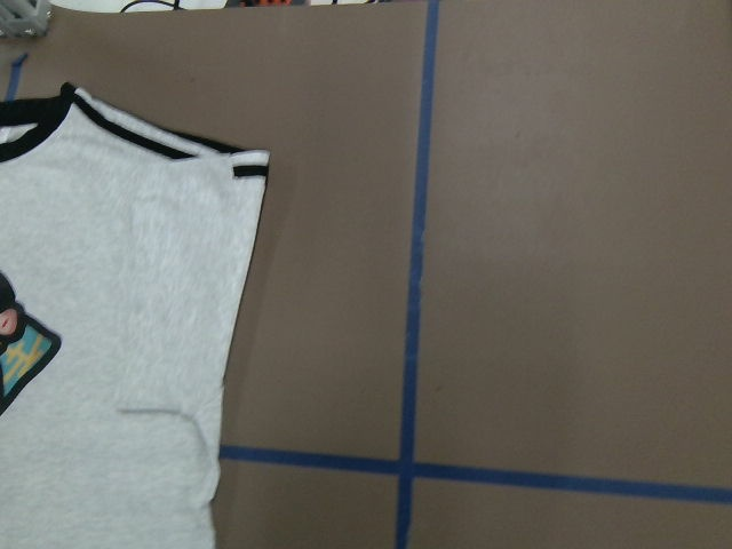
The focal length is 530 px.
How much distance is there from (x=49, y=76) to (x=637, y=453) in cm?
59.9

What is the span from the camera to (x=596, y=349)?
0.375m

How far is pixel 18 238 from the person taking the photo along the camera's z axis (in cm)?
46.3

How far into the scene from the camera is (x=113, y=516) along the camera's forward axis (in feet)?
1.266

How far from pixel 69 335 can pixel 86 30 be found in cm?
30.4

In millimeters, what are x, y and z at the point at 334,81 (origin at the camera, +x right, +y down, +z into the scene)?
(-29, -168, 465)

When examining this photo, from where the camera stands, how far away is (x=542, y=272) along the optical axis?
0.395 m

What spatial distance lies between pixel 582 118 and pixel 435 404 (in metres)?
0.255

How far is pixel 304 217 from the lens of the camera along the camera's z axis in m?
0.435

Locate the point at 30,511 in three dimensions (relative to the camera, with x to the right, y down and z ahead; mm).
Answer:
(-253, 179, 394)

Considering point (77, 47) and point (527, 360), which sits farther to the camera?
point (77, 47)

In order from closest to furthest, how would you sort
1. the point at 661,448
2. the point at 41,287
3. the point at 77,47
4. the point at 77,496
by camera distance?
the point at 661,448
the point at 77,496
the point at 41,287
the point at 77,47

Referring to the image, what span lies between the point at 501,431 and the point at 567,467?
0.048 m

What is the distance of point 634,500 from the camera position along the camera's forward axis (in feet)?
1.136

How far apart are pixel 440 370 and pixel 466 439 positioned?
51 mm

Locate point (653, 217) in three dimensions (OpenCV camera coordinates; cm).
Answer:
(21.4, -4.1, 39.5)

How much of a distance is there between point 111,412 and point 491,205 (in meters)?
0.335

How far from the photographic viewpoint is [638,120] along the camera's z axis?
1.370ft

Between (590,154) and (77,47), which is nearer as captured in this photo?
(590,154)

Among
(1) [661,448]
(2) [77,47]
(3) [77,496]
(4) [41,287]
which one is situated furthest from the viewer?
(2) [77,47]

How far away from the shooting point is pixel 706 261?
382mm

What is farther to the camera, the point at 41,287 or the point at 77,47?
the point at 77,47

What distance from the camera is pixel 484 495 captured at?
0.359 metres
